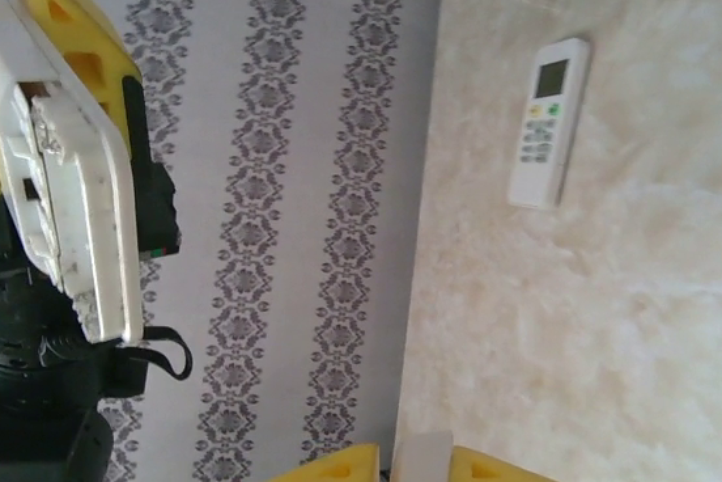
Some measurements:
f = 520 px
Physically, the white remote control is about 130 mm in length.
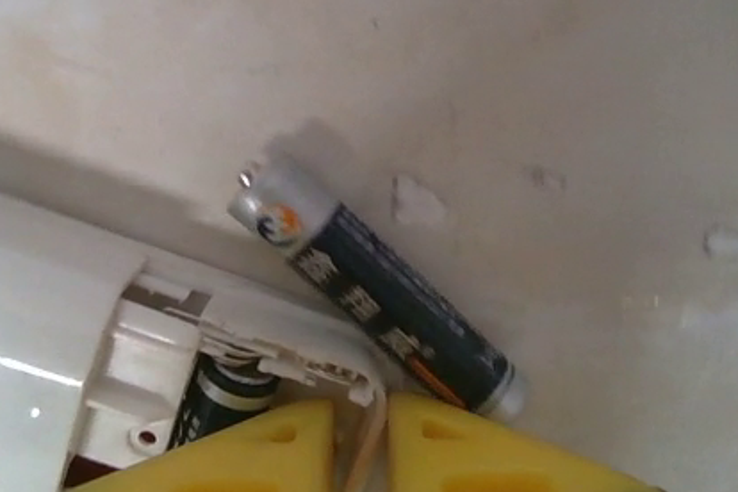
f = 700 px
Physically, the battery at <280, 202> is about 47 mm in length.
